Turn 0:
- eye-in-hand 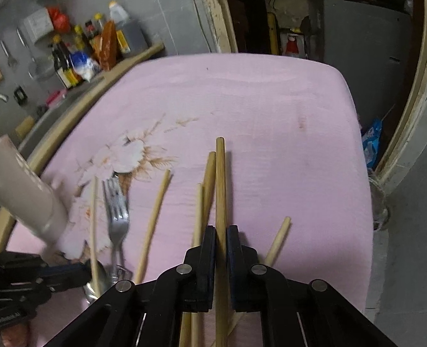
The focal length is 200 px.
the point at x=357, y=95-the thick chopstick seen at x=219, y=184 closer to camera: The thick chopstick seen at x=219, y=184
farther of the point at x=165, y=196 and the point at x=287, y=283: The point at x=165, y=196
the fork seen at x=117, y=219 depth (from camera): 17.1 centimeters
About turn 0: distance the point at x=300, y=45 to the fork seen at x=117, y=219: 160.9 centimeters
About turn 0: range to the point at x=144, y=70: 38.6 centimeters
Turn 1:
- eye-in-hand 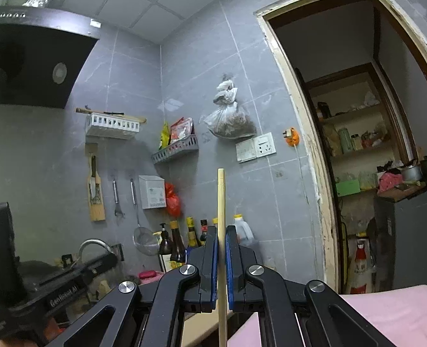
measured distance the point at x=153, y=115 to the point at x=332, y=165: 167.9 centimeters
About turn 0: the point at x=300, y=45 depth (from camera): 115.4 centimeters
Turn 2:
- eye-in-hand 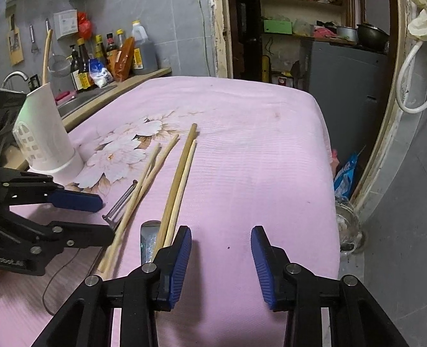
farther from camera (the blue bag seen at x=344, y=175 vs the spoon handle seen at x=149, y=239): The blue bag
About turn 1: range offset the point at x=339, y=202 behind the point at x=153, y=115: 49.3 centimeters
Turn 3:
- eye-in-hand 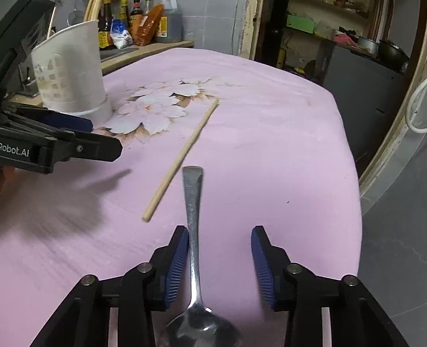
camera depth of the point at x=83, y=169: 15.3 centimeters
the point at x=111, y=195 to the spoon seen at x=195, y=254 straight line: 8.0 centimeters
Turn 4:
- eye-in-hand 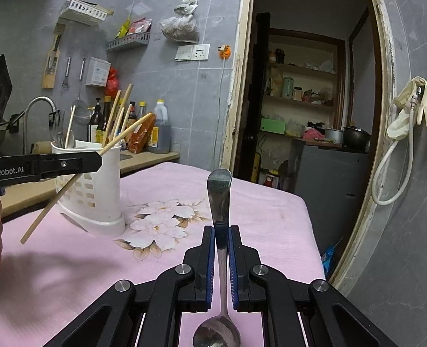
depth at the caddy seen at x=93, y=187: 23.2 centimeters
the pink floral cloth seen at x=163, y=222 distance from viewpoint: 30.8 centimeters
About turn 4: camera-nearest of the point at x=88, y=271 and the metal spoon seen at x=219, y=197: The metal spoon seen at x=219, y=197
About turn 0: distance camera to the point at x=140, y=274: 13.2 centimeters
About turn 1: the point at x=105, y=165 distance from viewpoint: 81.0 centimeters
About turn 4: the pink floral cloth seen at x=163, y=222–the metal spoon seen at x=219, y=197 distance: 22.4 centimeters
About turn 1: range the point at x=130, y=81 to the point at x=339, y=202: 198.2 centimeters
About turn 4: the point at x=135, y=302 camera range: 6.0 centimeters
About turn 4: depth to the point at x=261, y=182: 193.1 centimeters
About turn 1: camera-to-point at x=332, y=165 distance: 170.1 centimeters
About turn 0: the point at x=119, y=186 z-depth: 19.4 centimeters
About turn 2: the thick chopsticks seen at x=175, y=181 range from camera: 18.5 centimeters
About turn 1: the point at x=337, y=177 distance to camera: 166.1 centimeters
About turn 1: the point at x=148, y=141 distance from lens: 103.9 centimeters
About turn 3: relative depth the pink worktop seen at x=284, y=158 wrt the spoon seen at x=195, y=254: 6.3 centimeters
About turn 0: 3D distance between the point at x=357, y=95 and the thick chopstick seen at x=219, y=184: 106.5 centimeters
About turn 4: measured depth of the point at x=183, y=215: 34.6 centimeters
